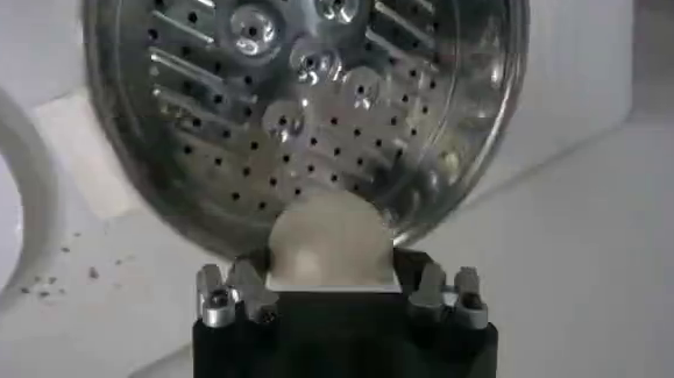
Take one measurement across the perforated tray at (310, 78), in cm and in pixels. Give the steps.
Actual size ≈ 29.3 cm
Opposite edges: (92, 104), (515, 104)
Size in pixels = 515 - 92 = 423 px
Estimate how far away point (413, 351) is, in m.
0.11
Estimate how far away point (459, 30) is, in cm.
32.2
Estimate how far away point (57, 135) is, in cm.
23.3
